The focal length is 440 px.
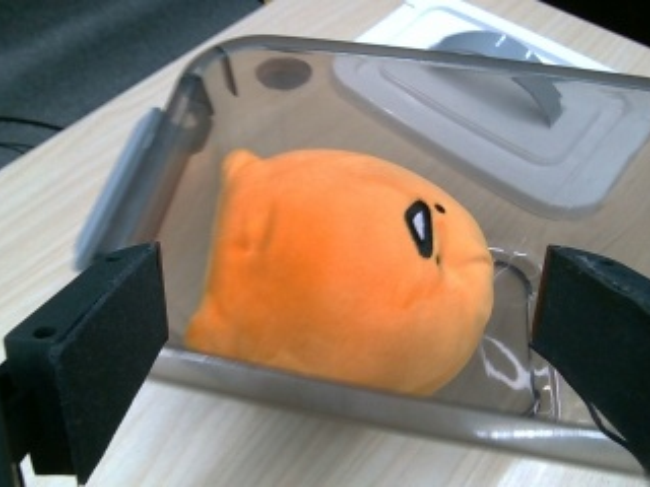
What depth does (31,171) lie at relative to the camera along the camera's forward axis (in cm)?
33.0

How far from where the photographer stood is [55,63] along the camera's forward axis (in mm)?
1326

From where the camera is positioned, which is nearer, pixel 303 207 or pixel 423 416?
pixel 303 207

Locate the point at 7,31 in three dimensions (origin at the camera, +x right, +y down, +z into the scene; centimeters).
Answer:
(-105.2, -70.3, 140.3)

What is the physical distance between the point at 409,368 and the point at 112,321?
0.434 feet

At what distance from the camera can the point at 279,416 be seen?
0.245 meters

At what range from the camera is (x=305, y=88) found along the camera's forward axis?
22.8 centimetres

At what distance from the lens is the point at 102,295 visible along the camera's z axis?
0.235 feet

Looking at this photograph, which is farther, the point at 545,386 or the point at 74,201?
the point at 74,201

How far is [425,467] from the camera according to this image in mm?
235

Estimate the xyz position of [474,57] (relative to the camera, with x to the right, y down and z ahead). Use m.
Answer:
(0.069, -0.086, 0.206)

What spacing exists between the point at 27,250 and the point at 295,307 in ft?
0.752

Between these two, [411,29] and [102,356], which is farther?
[411,29]

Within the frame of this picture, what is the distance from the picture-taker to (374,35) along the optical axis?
0.421 metres

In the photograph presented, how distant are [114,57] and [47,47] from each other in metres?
0.235

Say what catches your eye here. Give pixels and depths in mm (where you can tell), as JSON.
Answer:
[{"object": "orange plush toy", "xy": [342, 268], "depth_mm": 172}, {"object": "clear tub", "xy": [449, 78]}]

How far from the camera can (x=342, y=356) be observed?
0.173 meters

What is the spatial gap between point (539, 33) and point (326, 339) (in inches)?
16.01
